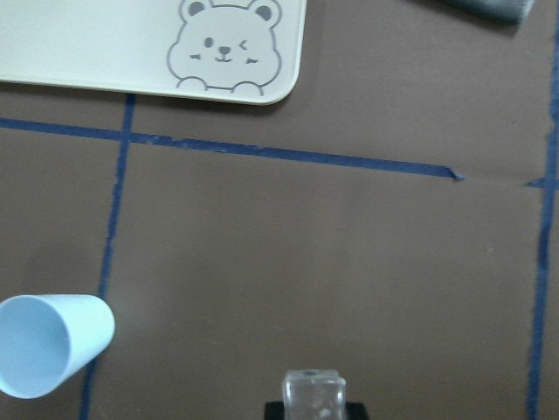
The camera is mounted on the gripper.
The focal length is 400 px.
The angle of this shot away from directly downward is 7 degrees.
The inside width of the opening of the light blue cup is 7 cm.
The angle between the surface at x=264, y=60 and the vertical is 90 degrees.
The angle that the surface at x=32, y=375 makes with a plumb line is 7 degrees.
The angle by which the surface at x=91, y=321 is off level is 83 degrees.
